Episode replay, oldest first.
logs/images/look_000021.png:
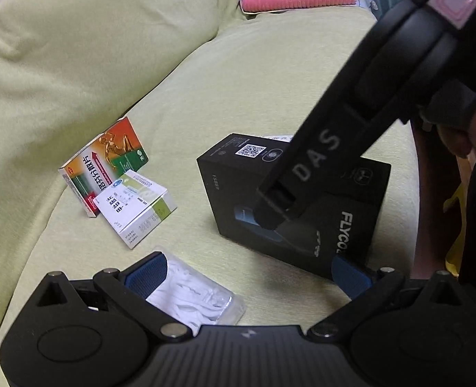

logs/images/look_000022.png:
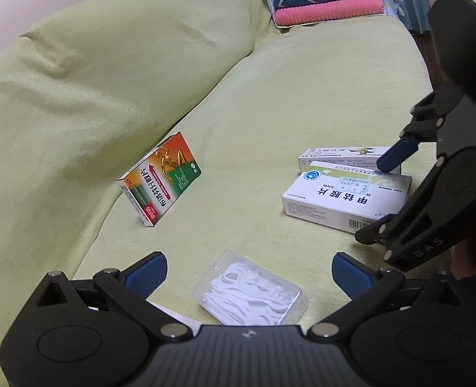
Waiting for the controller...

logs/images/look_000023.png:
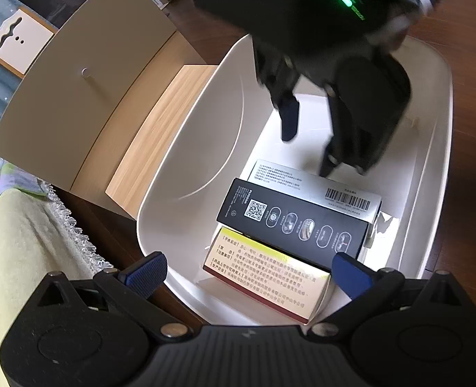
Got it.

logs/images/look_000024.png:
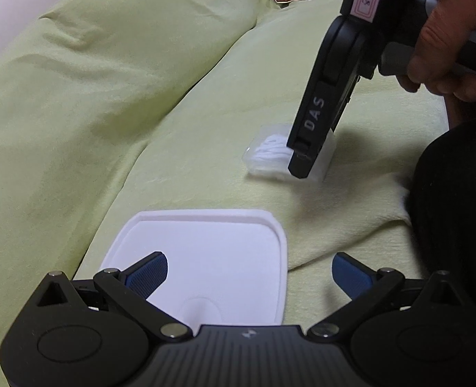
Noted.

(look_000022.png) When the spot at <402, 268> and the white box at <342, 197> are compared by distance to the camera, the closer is the spot at <402, 268>.
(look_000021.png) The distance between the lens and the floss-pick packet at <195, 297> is 16.7 cm.
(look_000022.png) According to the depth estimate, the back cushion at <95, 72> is 41.5 cm from the camera.
